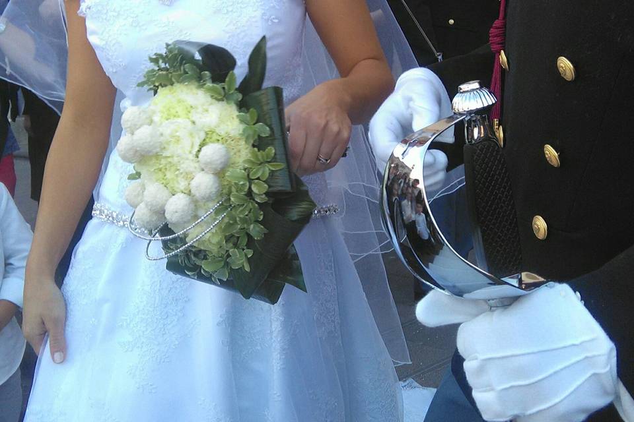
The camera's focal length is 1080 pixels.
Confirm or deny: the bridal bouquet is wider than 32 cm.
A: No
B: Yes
A
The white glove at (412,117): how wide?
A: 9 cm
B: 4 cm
A
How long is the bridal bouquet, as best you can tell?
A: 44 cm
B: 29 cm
B
